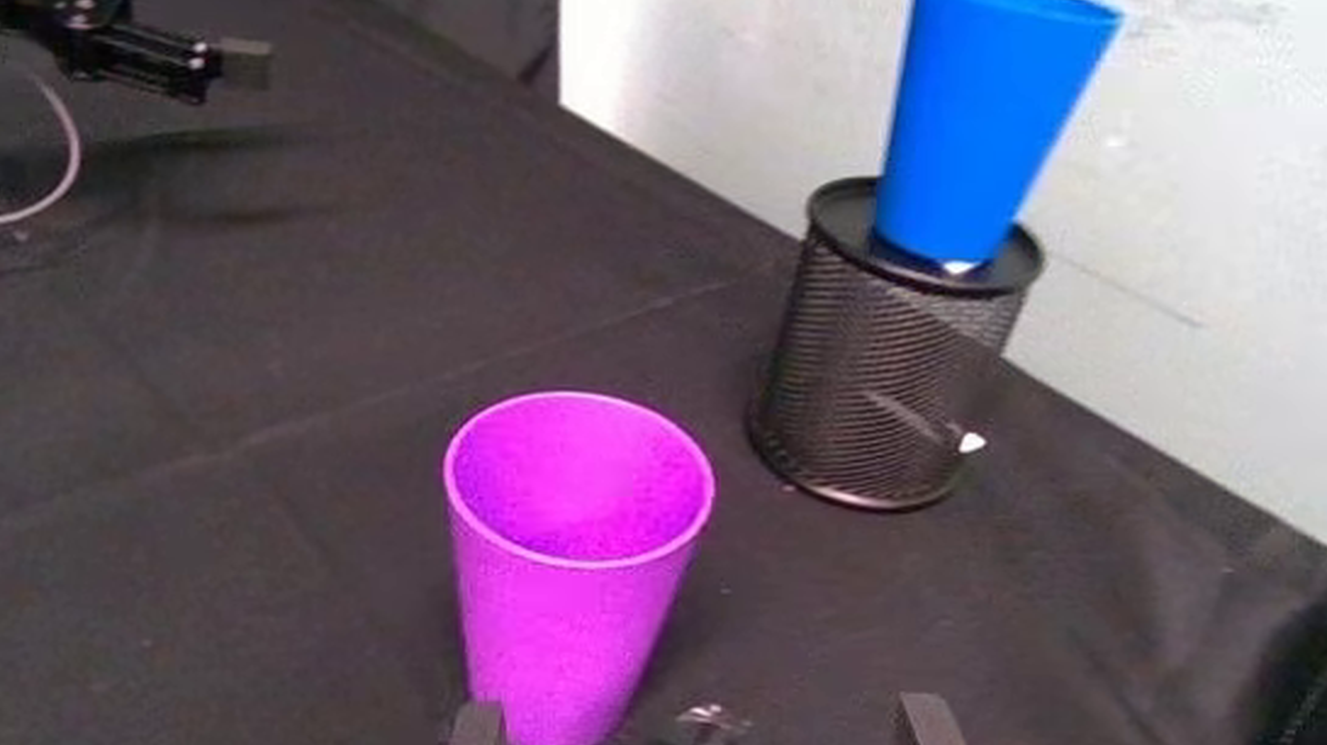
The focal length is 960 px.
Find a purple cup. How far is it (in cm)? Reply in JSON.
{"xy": [580, 493], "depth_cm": 27.0}
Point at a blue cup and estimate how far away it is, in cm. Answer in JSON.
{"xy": [1004, 54], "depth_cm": 27.7}
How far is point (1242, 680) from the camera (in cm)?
31.7
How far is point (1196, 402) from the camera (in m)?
0.67
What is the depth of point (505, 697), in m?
0.24
